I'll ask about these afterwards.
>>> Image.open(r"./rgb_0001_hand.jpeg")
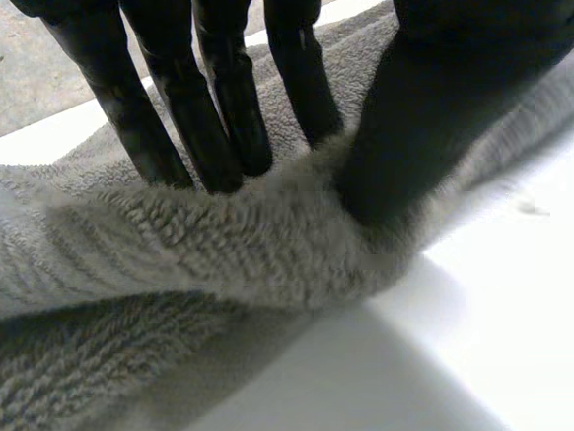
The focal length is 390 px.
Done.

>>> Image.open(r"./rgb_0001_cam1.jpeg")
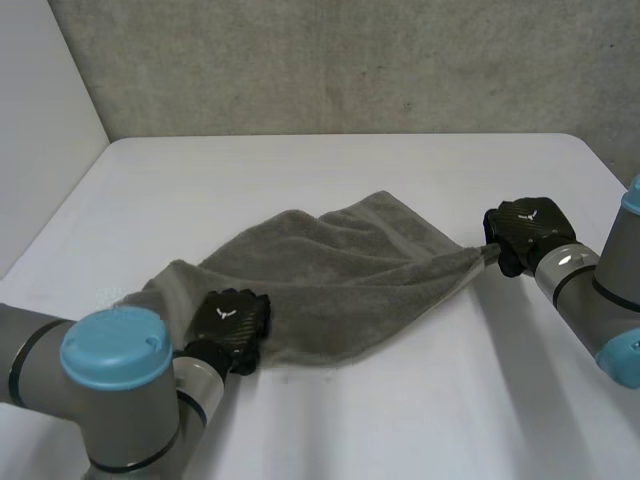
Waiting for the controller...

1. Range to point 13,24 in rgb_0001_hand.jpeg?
55.9 cm.
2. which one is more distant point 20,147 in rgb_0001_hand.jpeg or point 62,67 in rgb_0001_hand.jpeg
Point 62,67 in rgb_0001_hand.jpeg.
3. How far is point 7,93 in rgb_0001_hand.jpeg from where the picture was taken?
58.4 cm.
